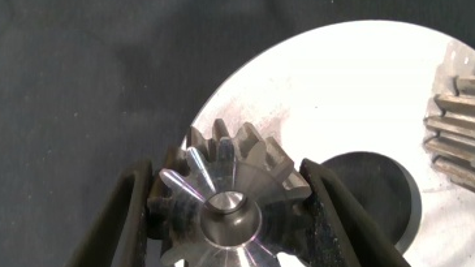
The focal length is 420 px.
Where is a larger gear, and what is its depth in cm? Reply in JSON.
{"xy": [230, 207], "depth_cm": 11.2}
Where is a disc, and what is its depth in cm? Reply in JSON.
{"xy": [335, 93], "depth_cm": 14.9}
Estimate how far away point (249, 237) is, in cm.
11.2
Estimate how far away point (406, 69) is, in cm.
14.6
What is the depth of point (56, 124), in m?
0.158
